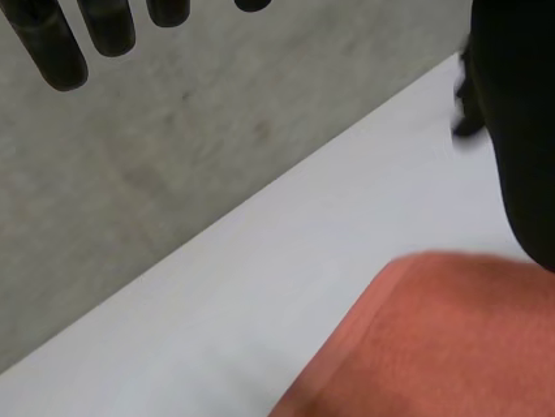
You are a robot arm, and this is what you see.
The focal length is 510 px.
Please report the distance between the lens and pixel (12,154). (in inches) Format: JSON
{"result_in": 22.7}

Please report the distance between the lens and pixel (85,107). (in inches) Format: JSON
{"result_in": 24.1}

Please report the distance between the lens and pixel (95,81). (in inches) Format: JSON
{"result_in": 24.2}

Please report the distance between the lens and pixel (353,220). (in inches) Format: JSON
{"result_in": 20.1}

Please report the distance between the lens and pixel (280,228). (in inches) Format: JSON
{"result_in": 22.8}

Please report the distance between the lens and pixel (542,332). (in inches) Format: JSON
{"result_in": 11.3}

